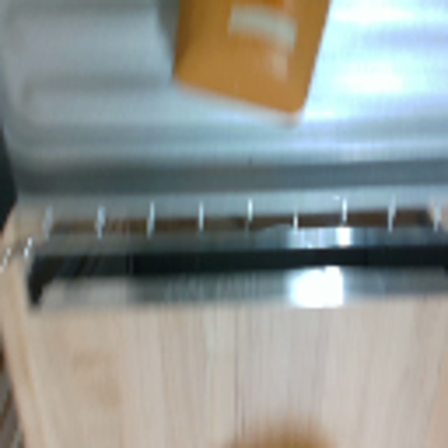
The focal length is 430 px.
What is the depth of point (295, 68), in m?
0.137
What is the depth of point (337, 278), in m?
0.266
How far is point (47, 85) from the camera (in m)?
0.174
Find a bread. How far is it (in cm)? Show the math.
Pixel: (246, 50)
Edges: (178, 48), (314, 58)
Span in pixels = √((314 − 178)² + (58 − 48)²) = 136 px
Actual span ≈ 4.4 cm
Depth = focal length × actual span / span in pixels = 430 × 4.4 / 136 = 13.9 cm
